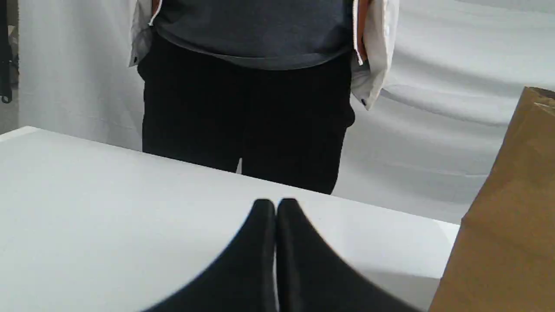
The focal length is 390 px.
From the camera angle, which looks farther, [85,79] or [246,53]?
[85,79]

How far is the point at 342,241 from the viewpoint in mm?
554

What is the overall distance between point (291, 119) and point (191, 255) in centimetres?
33.4

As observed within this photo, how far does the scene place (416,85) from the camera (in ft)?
3.582

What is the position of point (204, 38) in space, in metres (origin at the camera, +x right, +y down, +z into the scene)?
(-0.114, -0.159, 0.659)

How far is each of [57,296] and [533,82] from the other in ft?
3.847

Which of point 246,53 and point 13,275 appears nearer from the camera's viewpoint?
point 13,275

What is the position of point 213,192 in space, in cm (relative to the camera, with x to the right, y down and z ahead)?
(-9.4, 9.4, 62.4)

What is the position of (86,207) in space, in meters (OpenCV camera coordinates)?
(-0.248, 0.099, 0.523)

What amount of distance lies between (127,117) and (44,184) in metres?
0.541

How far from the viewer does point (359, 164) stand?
121.1 cm

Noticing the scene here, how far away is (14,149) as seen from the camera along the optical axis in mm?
633

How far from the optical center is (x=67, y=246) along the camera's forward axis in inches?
17.51

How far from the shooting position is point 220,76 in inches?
27.50

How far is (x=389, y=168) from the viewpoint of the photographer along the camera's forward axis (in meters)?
1.212

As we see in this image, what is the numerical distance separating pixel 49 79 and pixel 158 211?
68.9 cm

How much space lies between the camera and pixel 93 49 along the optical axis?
3.310 feet

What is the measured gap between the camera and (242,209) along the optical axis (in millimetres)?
590

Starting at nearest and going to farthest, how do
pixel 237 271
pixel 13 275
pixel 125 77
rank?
pixel 237 271 < pixel 13 275 < pixel 125 77

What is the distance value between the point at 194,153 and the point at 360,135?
23.07 inches

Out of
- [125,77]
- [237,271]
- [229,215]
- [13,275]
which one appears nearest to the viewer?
[237,271]

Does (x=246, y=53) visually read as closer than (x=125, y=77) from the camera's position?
Yes

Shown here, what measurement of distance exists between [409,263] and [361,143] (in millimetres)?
668
